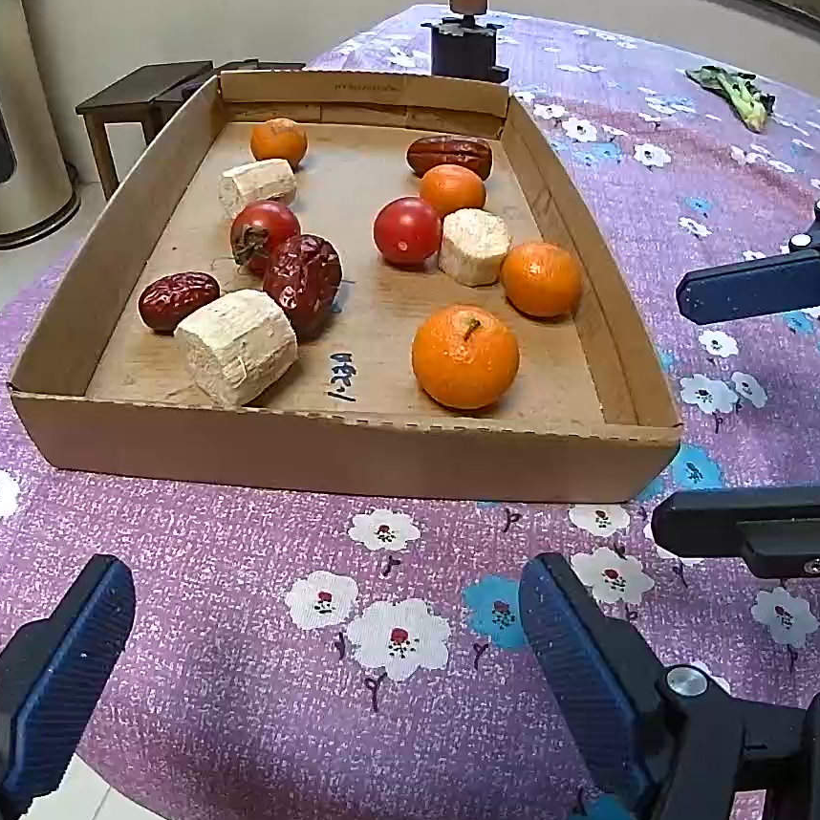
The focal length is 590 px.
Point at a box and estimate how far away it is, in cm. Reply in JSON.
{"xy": [553, 429], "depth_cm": 14.8}
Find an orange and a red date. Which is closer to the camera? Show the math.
Orange: at (463, 348), depth ≈ 18.1 cm
Red date: at (171, 295), depth ≈ 21.6 cm
Compare the depths: 18.1 < 21.6
Answer: orange
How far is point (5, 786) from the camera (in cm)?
5.5
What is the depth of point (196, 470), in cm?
17.6
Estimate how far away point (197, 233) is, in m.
0.28
